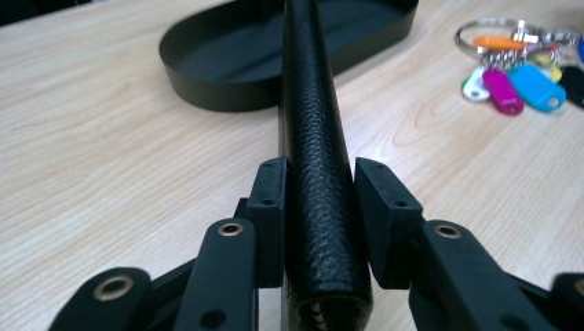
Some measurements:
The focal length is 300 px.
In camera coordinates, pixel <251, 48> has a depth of 32.4 cm.
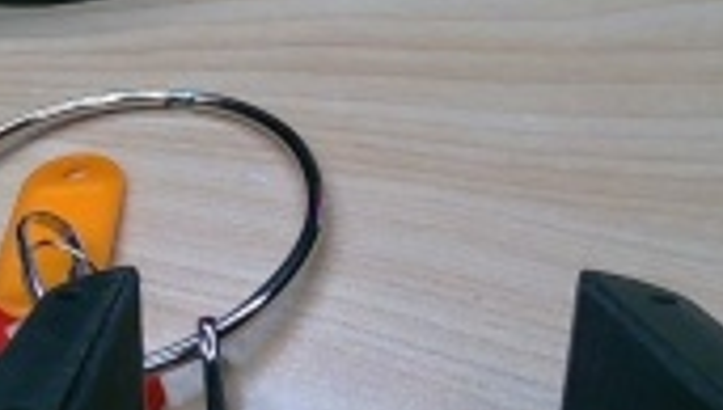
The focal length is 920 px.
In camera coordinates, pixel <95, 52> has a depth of 22.6 cm.
